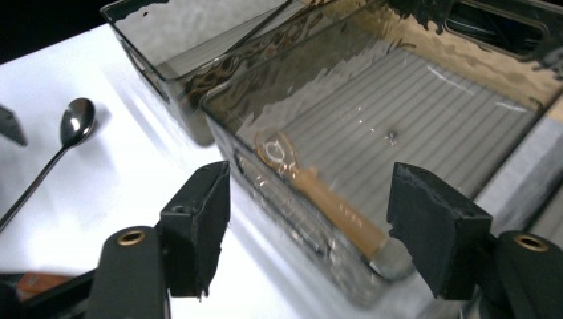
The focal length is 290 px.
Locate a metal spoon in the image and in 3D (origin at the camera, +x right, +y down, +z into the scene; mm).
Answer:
(76, 122), at (-193, -34, 269)

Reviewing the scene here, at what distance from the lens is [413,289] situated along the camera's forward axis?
0.180 m

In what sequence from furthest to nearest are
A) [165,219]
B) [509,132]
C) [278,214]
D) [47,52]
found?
[47,52], [509,132], [278,214], [165,219]

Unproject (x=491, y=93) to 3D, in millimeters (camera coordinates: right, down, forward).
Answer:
(200, -63, 272)

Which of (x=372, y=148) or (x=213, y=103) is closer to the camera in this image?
(x=213, y=103)

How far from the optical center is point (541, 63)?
245 millimetres

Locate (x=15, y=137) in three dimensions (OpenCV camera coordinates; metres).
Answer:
(-0.194, -0.016, 0.209)

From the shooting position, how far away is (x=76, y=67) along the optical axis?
0.353m

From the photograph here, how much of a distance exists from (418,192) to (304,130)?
0.604ft

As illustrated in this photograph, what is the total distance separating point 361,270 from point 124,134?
253 millimetres

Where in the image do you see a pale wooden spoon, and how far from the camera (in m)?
[319, 193], 0.211 m

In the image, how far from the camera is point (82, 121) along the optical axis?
0.271 m

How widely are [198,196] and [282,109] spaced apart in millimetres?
186

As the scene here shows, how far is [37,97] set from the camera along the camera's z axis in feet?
1.062

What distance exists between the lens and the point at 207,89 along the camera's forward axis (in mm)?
219

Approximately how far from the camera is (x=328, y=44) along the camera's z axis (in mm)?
239

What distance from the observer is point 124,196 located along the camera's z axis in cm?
23.9

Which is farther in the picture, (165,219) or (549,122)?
(549,122)

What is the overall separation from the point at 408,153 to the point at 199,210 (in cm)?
21.2
